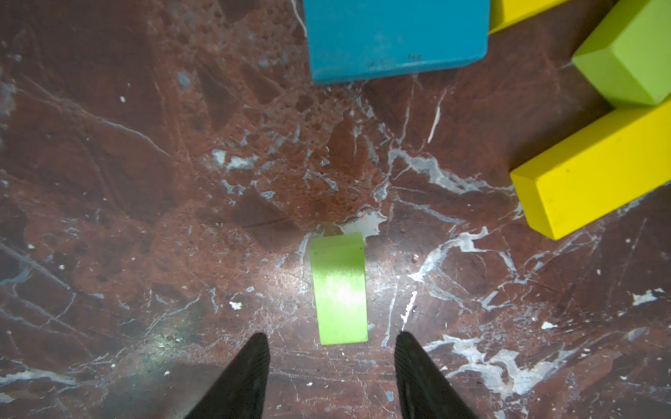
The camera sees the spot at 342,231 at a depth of 0.116 m.
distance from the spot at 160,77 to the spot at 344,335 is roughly 0.133 m
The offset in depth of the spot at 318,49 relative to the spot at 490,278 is -0.045 m.
